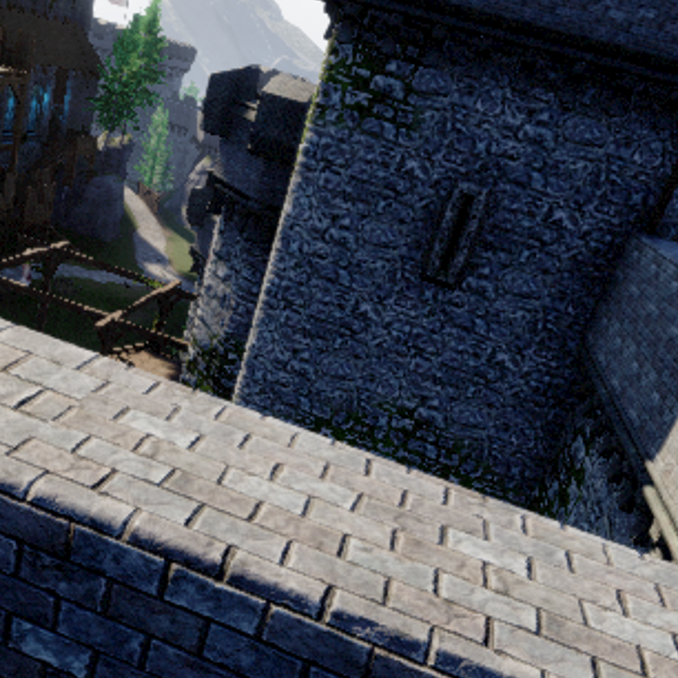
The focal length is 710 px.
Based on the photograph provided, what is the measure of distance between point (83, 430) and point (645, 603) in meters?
1.88

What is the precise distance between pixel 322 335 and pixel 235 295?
592 cm

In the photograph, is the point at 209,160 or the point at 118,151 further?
the point at 209,160

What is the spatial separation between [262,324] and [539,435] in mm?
7492

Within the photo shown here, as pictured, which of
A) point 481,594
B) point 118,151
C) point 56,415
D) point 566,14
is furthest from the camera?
point 118,151

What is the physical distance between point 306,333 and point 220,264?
23.2 feet

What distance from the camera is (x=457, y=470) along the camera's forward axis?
61.4 feet

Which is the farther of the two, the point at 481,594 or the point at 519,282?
the point at 519,282

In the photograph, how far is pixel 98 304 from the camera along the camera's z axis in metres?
46.1

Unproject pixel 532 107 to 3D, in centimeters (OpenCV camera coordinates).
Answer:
(413, -505, 1599)

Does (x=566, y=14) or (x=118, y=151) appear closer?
(x=566, y=14)

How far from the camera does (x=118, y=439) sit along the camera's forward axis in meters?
2.26

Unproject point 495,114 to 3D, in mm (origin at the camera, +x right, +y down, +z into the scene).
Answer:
(3361, -4977, 16148)

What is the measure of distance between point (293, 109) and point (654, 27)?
916 centimetres

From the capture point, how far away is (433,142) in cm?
1652

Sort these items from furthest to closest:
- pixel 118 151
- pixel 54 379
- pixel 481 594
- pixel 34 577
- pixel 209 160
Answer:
pixel 209 160 > pixel 118 151 > pixel 54 379 > pixel 481 594 > pixel 34 577

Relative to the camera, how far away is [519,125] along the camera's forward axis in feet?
52.9

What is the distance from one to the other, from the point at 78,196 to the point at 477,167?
166 feet

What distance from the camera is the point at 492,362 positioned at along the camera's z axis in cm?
1774

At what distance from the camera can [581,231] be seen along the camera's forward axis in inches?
652

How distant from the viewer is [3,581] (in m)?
1.98

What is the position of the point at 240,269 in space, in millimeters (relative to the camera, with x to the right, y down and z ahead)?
(-3322, -2294, 23018)

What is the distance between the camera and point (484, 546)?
235 cm
